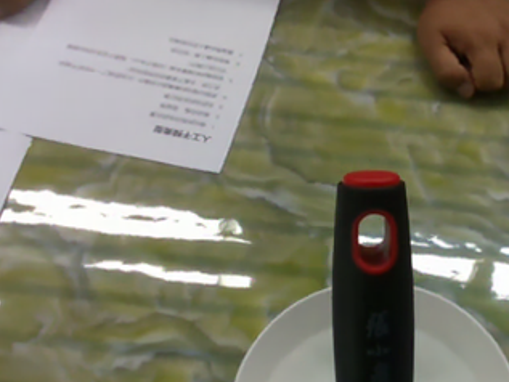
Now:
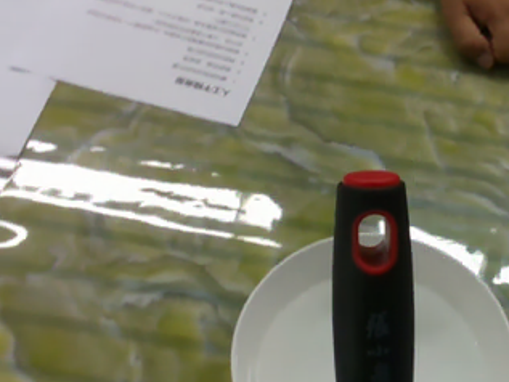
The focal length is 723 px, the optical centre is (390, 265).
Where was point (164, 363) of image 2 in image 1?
out of view
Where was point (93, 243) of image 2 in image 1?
[79, 305]
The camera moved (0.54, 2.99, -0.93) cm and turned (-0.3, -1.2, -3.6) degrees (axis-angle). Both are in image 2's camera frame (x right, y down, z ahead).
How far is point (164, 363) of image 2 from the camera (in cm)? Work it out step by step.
Same point in image 1: out of view, so can't triangulate
Estimated depth ≈ 51.9 cm
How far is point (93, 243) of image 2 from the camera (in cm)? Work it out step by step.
Same point in image 1: (79, 305)
Lens distortion: small
With the camera's turn undone = (79, 305) rotated by (0.3, 1.2, 3.6) degrees = (95, 282)
Shift in y = 282 − 243 = 39 px
Pixels from centre = 282 − 265 = 17 px
Depth = (focal length × move down − pixels from centre × move ahead) / shift = (723 × 2.99 − 17 × (-0.93)) / 39 = (2161.77 − (-15.81)) / 39 = 2177.58 / 39 = 55.8 cm
